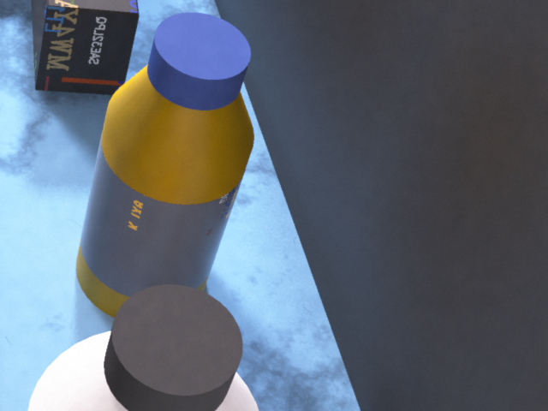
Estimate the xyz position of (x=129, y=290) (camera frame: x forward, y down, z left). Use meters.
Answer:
(0.413, 0.030, 0.050)

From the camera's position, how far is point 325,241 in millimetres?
448

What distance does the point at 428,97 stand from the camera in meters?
0.368

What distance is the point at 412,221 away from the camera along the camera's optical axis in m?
0.382

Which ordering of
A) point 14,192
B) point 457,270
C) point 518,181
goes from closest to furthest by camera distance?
1. point 518,181
2. point 457,270
3. point 14,192

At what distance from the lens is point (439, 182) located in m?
0.364

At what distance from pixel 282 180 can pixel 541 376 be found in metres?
0.192

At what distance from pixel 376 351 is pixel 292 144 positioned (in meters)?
0.102

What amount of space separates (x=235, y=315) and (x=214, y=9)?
0.174 meters

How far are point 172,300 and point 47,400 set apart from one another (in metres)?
0.043

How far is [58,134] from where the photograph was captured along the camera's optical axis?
477 mm

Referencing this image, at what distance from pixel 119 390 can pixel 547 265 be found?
0.393 ft

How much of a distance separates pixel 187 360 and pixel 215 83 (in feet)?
0.374

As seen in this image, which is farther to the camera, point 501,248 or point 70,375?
point 501,248

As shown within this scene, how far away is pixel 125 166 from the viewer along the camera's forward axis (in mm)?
373

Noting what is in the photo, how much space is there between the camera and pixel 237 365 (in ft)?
0.871

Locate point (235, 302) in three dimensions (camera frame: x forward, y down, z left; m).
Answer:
(0.444, 0.037, 0.014)

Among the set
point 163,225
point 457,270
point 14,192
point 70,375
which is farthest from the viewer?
point 14,192

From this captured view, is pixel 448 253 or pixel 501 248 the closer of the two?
pixel 501 248

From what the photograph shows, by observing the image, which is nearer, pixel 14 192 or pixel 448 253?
pixel 448 253

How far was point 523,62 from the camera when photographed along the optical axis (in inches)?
12.51

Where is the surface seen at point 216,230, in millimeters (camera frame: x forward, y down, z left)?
(401, 9, 20)

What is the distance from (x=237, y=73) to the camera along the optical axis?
0.355 metres
